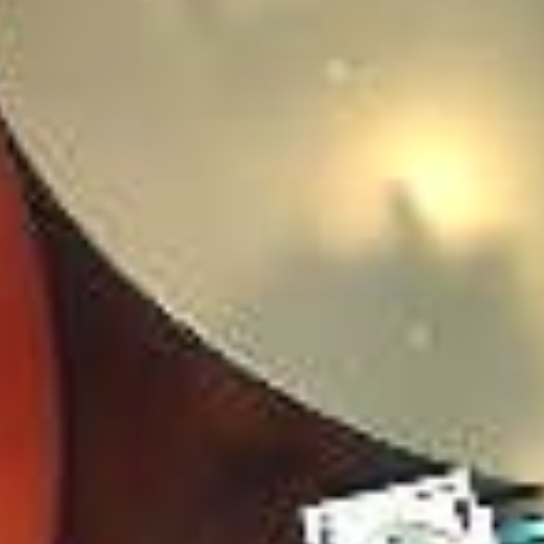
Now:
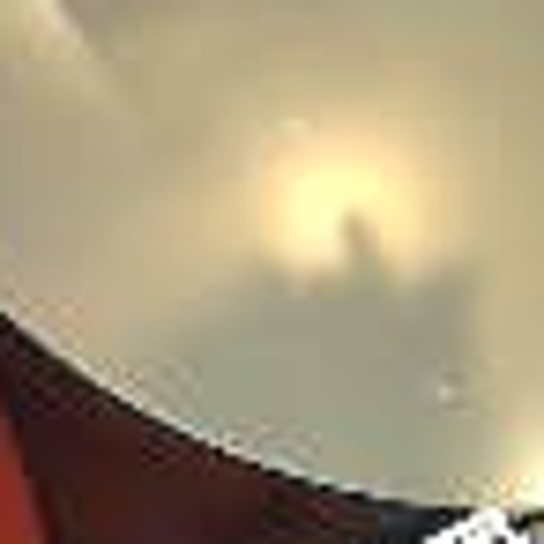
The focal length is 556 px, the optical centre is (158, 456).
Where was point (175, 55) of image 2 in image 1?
out of view
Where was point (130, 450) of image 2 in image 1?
[161, 366]
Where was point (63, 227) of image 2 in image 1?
[118, 124]
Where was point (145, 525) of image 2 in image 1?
[159, 440]
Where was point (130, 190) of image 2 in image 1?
[184, 102]
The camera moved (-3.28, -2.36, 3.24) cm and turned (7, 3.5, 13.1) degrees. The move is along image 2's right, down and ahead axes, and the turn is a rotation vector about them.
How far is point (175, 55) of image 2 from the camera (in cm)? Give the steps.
In image 1: out of view, so can't triangulate
Estimated depth ≈ 27.1 cm
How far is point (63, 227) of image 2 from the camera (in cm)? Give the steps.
In image 1: (118, 124)
Lens distortion: too large to triangulate
Estimated depth ≈ 30.8 cm
